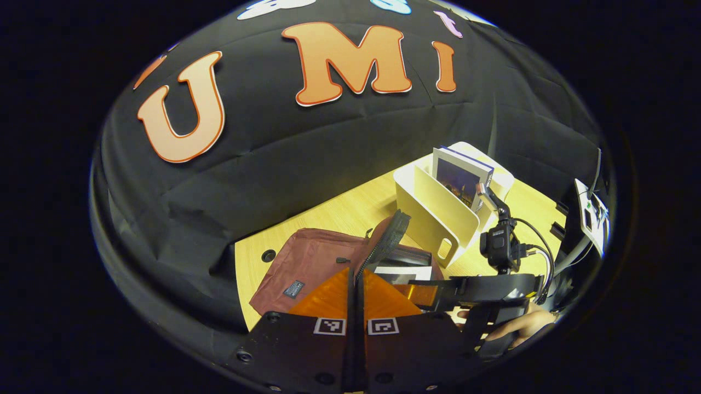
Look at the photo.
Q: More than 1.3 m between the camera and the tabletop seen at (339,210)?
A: no
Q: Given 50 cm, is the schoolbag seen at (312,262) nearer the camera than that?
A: yes
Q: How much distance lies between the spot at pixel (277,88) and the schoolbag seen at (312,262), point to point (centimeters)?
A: 46.9 cm
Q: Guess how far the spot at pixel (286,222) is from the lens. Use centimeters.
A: 60.3 cm
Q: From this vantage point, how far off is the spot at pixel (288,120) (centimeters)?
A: 37.4 cm
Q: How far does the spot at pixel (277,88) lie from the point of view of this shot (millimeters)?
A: 302 mm
